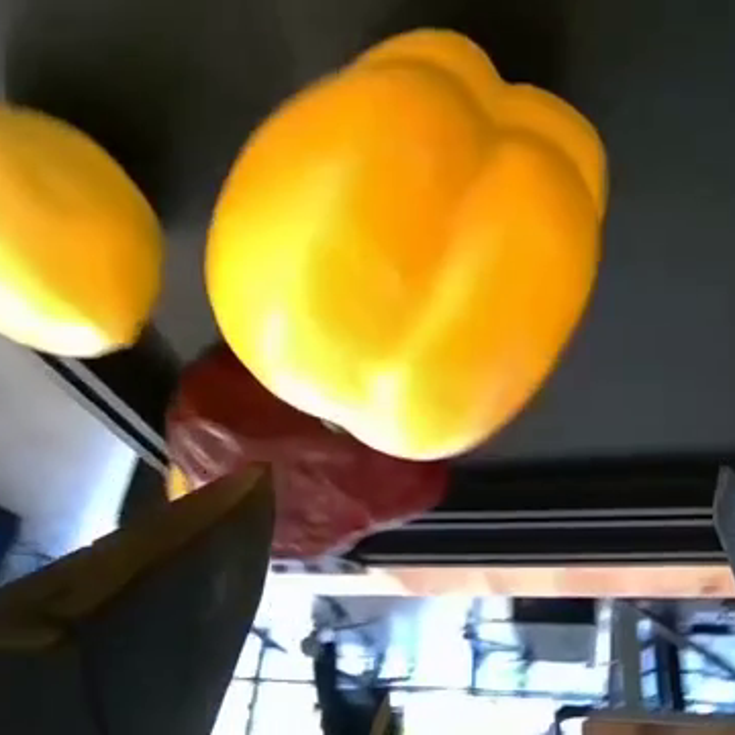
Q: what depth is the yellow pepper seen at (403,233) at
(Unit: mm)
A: 108 mm
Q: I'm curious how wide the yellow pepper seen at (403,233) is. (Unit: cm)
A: 6.7 cm
